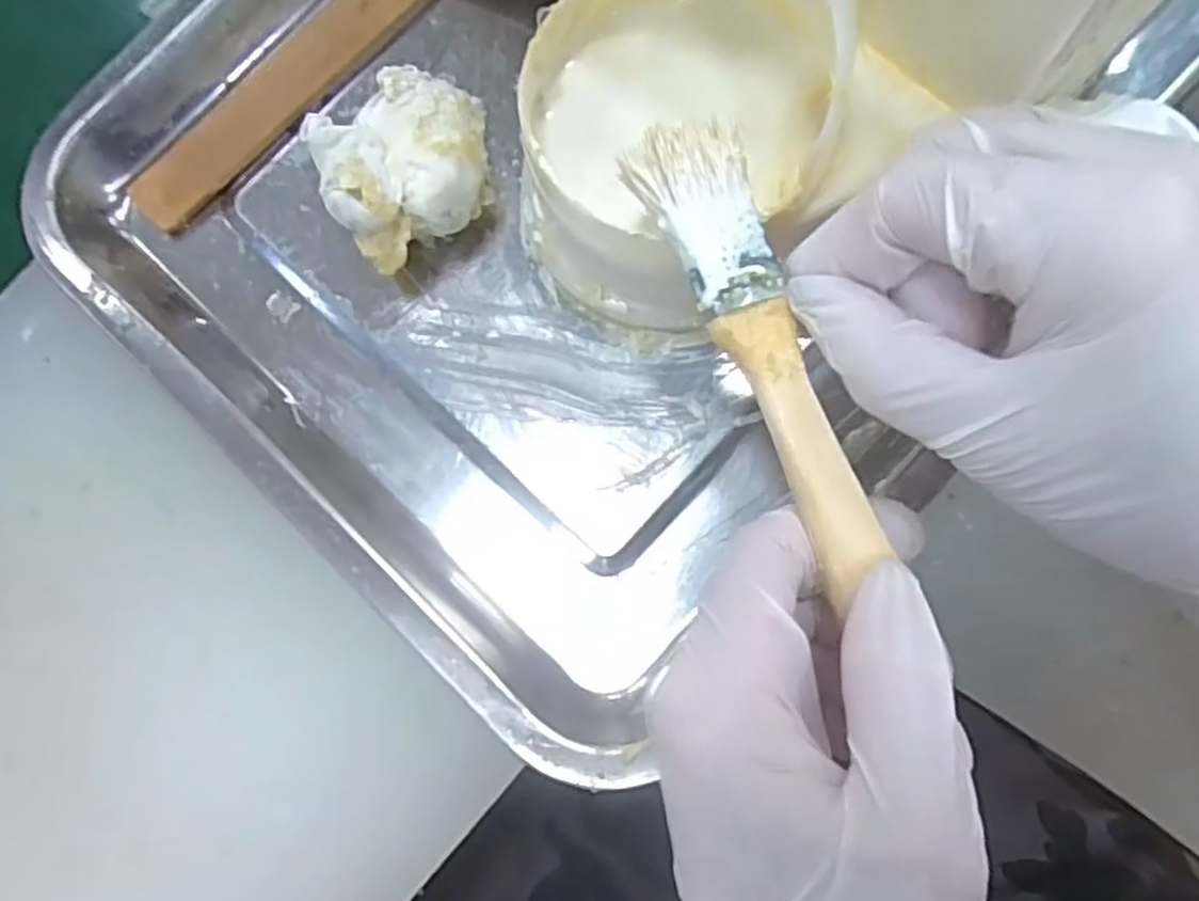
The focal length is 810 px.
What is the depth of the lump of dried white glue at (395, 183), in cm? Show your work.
Endpoints: (324, 208), (482, 105)
Physical span ≈ 6.0 cm
Span in pixels = √((482 - 324)² + (208 - 105)²) = 189 px
Depth = focal length · physical span / span in pixels = 810 · 6.0 / 189 = 25.7 cm
